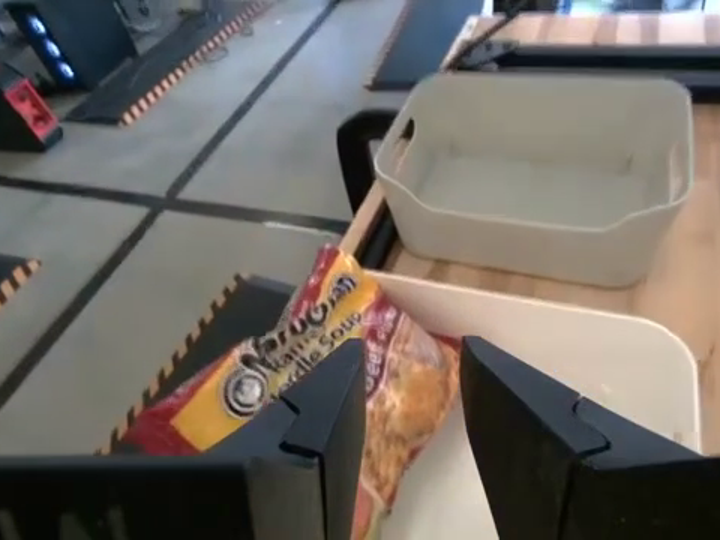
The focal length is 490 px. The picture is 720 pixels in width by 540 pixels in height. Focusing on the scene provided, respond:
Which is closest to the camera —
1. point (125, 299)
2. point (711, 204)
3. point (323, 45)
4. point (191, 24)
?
point (711, 204)

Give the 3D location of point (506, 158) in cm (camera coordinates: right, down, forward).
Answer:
(12.1, -9.2, 39.9)

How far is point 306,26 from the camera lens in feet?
9.163

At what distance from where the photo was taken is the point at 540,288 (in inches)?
13.29

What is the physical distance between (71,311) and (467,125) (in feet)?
5.189

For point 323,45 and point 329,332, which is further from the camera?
point 323,45

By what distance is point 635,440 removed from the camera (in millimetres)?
60

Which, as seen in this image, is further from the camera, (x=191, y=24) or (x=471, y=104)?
(x=191, y=24)

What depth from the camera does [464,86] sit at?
0.372 meters

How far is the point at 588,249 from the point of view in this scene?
298 mm

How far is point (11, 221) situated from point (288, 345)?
7.403ft

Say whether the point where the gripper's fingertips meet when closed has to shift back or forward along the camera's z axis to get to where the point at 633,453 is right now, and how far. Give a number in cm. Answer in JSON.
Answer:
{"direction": "back", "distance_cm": 5.2}

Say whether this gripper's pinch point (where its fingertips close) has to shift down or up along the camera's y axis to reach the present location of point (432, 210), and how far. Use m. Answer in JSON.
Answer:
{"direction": "up", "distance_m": 0.060}

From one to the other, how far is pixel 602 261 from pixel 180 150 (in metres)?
2.091

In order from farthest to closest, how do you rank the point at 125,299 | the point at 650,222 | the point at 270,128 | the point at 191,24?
the point at 191,24
the point at 270,128
the point at 125,299
the point at 650,222

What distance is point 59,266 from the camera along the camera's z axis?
1738 mm

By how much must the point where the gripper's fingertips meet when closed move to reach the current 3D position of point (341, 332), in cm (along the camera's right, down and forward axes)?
(-2.0, 1.0, 12.5)

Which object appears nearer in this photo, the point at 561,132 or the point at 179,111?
the point at 561,132

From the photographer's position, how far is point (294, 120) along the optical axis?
210.6 centimetres

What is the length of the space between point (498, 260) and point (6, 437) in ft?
4.915

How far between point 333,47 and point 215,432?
2.644 meters

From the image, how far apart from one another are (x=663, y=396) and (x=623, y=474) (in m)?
0.208

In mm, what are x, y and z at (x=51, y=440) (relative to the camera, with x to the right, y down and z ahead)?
(-808, 447, 1267)

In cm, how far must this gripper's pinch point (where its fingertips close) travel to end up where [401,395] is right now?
11.5

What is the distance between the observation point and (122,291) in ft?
5.202

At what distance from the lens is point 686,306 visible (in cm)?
30.7

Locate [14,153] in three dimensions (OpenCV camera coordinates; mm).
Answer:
(-1678, -565, 2363)
